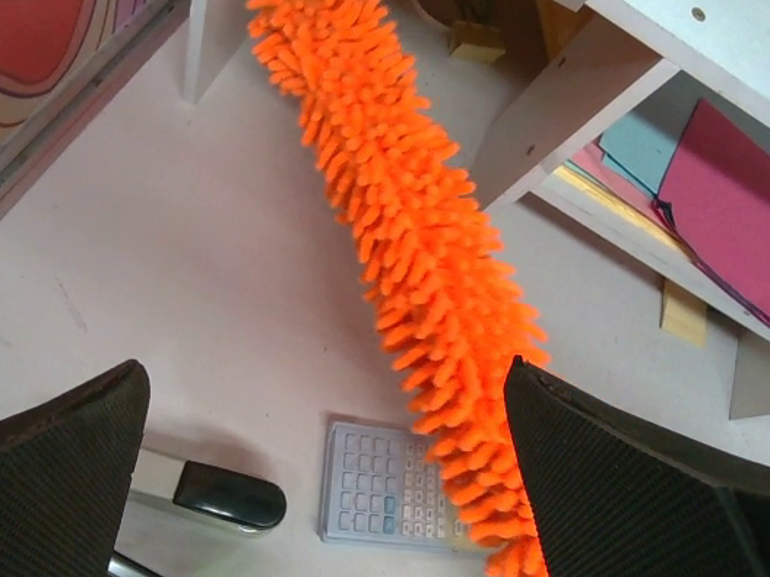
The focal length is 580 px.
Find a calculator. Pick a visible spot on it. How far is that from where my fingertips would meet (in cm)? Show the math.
Where the fingertips would meet: at (325, 372), depth: about 14.9 cm
Calculator: at (382, 490), depth: about 39.6 cm
Forward = object depth - fingertip depth = 39.6 - 14.9 = 24.7 cm
Right of the fingertips: about 3.6 cm
Down from the fingertips: about 11.1 cm
Total distance = sqrt(forward^2 + right^2 + down^2) = sqrt(24.7^2 + 3.6^2 + 11.1^2) = 27.3 cm
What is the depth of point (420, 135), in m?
0.339
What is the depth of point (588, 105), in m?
0.338
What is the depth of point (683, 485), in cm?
7.3
